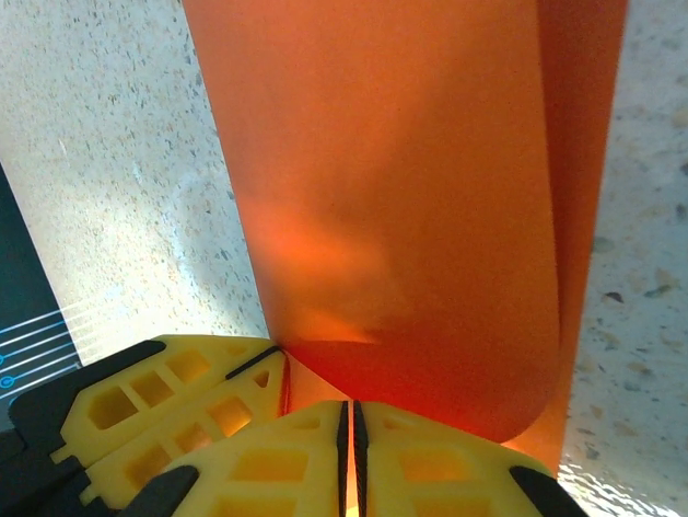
Operator: What's the camera depth reading for the spot at pixel <265, 452>?
Robot: 7 cm.
Operator: How far is the spot at pixel <162, 216> beyond the spot at pixel <554, 274> as seen from the camera?
Robot: 12 cm.
Operator: Who is nearer to the camera, the spot at pixel <128, 311> or the spot at pixel <388, 77>?
Robot: The spot at pixel <388, 77>.
Operator: distance camera the spot at pixel <371, 105>
Robot: 8 cm.
Operator: Where along the depth axis is the spot at pixel <563, 285>, counting from the camera?
Robot: 7 cm.
